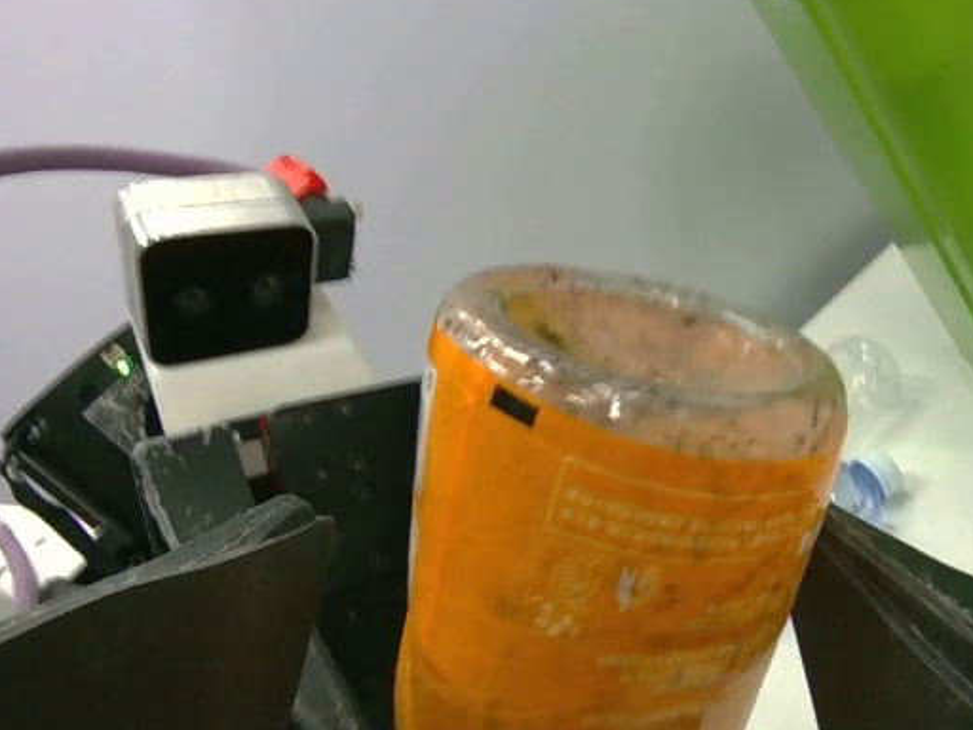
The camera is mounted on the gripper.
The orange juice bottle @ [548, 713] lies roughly 4.6 cm from the fingertips.
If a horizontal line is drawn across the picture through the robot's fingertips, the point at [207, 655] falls below it.
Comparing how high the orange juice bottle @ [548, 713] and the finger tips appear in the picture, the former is lower.
